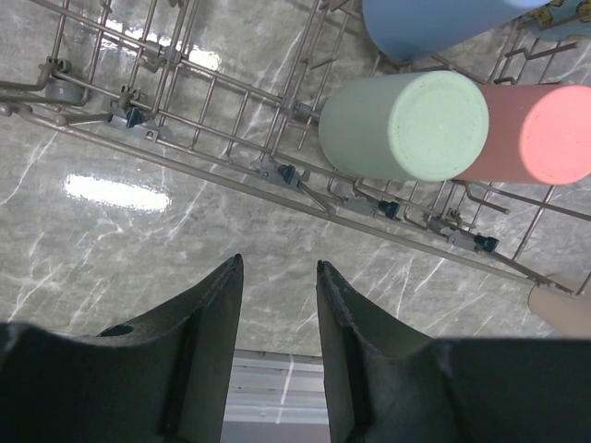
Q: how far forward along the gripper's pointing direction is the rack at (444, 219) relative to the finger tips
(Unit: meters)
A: 0.166 meters.
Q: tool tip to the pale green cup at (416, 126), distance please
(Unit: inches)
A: 4.4 inches.
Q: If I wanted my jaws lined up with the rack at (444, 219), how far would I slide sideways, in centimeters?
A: 16.2 centimeters right.
